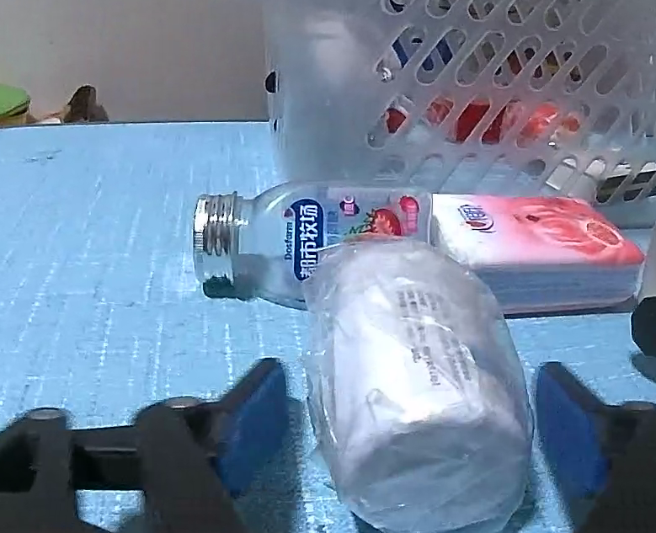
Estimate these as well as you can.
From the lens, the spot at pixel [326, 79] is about 224 mm away.
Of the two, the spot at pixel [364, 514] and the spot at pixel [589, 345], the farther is the spot at pixel [589, 345].
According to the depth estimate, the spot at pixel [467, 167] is 249 mm from the camera.
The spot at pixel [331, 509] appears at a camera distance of 137 mm.
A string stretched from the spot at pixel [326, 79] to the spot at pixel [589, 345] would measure 134 mm.
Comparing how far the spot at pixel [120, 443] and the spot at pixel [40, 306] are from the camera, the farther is the spot at pixel [40, 306].
